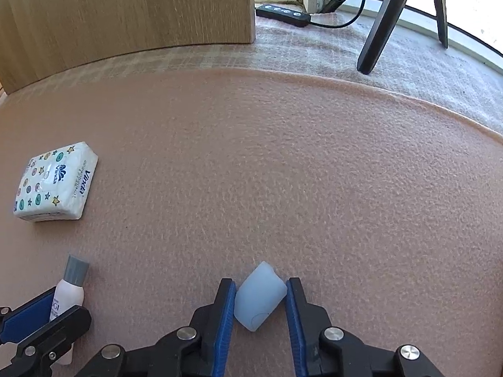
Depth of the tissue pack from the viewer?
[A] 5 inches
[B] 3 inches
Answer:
A
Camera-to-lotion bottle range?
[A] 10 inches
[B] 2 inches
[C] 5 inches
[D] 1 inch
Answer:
C
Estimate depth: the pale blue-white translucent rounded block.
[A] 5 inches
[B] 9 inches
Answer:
A
